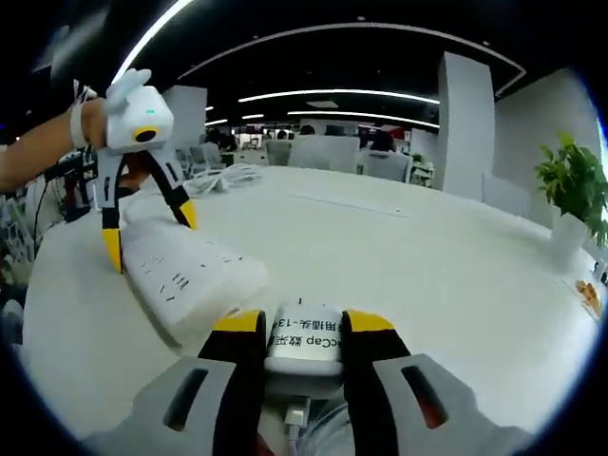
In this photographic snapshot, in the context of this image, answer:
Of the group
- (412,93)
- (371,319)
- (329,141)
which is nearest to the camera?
(371,319)

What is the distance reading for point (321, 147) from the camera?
3.809 ft

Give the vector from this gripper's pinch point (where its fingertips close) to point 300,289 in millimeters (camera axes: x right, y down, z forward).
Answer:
(-14, -4, 33)

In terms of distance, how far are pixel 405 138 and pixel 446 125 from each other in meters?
2.85

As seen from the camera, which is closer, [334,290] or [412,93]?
[334,290]

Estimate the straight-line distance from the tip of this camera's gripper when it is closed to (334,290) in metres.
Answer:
0.04

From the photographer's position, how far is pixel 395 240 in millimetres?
256

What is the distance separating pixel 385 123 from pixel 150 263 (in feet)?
18.36

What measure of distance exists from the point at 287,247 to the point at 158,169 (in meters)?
0.18

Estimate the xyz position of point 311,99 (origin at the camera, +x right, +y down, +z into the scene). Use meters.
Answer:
(0.201, -3.376, 4.558)

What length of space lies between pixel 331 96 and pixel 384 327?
5442mm

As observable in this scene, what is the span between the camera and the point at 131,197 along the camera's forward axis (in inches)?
16.89

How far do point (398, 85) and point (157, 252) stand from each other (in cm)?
489.4

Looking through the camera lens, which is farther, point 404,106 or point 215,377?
point 404,106

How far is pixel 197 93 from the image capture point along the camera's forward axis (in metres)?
3.50

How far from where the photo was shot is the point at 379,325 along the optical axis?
0.08 meters

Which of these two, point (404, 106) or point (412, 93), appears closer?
point (412, 93)

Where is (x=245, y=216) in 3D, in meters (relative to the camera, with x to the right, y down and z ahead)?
(-0.094, -0.017, 0.316)

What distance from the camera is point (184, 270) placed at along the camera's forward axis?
0.406 ft

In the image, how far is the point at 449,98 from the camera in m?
1.59

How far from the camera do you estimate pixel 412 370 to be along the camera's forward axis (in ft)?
0.16

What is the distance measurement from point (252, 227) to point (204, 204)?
0.17 metres

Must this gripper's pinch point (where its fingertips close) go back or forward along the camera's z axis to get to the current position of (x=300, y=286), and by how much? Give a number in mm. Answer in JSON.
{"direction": "forward", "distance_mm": 35}

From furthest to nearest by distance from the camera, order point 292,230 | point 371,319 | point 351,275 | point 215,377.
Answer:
point 292,230
point 351,275
point 371,319
point 215,377

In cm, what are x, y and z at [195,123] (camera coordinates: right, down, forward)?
(-250.1, -237.3, 371.3)

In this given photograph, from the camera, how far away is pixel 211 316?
11.1cm

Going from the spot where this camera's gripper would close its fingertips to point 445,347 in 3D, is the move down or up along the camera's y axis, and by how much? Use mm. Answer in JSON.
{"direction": "down", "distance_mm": 29}
